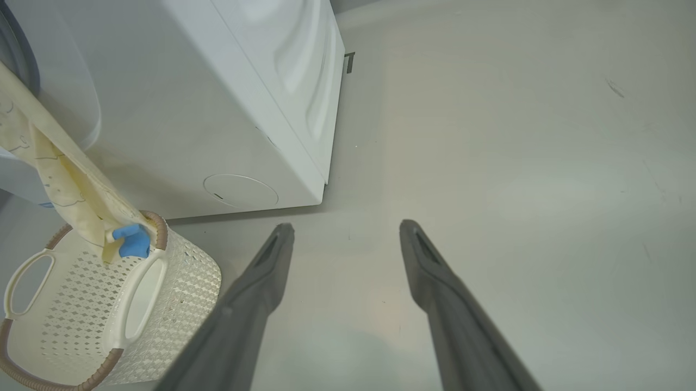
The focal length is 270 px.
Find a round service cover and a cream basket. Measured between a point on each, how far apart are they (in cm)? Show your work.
Round service cover: pixel (238, 190), depth: about 40.9 cm
Cream basket: pixel (81, 315), depth: about 45.1 cm
Difference across the image: about 38.3 cm
Depth difference = 45.1 - 40.9 = 4.2 cm
Total distance = sqrt(difference across the image^2 + depth difference^2) = sqrt(38.3^2 + 4.2^2) = 38.5 cm
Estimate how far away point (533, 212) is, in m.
0.36
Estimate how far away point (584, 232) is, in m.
0.33
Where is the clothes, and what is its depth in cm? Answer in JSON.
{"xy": [60, 178], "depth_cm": 32.8}
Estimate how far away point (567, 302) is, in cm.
29.5
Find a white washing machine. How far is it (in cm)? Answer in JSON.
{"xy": [217, 108], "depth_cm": 26.4}
